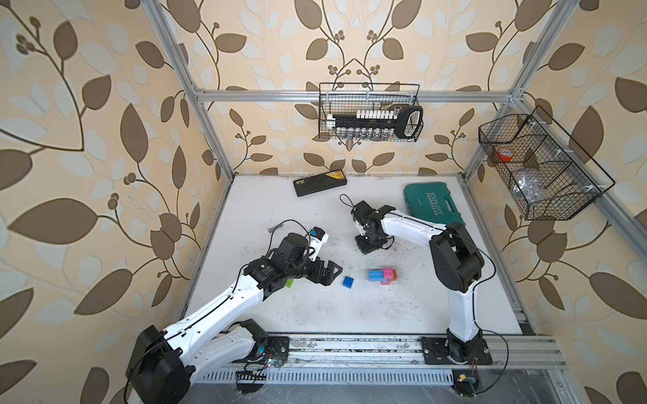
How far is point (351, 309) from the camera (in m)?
0.837
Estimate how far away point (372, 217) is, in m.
0.745
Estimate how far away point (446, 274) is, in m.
0.541
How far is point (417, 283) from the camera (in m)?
0.892
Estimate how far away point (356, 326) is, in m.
0.806
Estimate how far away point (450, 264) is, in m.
0.525
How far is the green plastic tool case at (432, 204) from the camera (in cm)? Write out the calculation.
True span: about 21.8 cm
Opposite edges: (406, 204), (457, 204)
Span in the image = 457 - 406 = 51 px
Focal length: about 250 px
Distance from the camera = focal length * true span / span in the image = 250 * 21.8 / 51 = 106.9 cm
